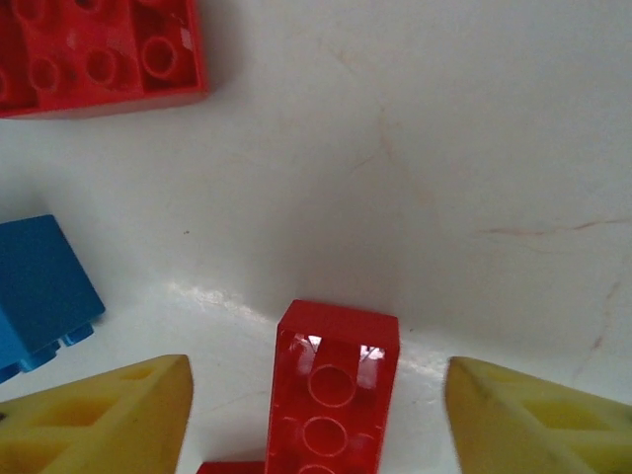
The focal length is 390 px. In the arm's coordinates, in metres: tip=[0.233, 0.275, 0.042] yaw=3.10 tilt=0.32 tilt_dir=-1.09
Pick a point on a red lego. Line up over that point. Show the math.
Red lego: pixel (335, 391)
Spot straight below the gripper: (324, 361)
Gap right in the picture ≈ 0.003 m
Gap up in the picture ≈ -0.009 m
Picture right, in the arm's axes = (cos(yaw), sin(yaw)) = (cos(3.10), sin(3.10)) = (-0.999, 0.042)
Picture up, in the arm's axes = (-sin(yaw), cos(yaw)) = (-0.042, -0.999)
Move = gap right × picture right + gap up × picture up = 0.003 × (-0.999, 0.042) + (-0.009) × (-0.042, -0.999) = (-0.003, 0.009) m
New position = tip + move = (0.233, 0.275) + (-0.003, 0.009) = (0.230, 0.284) m
Length of the move = √((-0.003)² + 0.009²) = 0.009 m
Lined up already (within 0.02 m)? 0.009 < 0.02, so yes
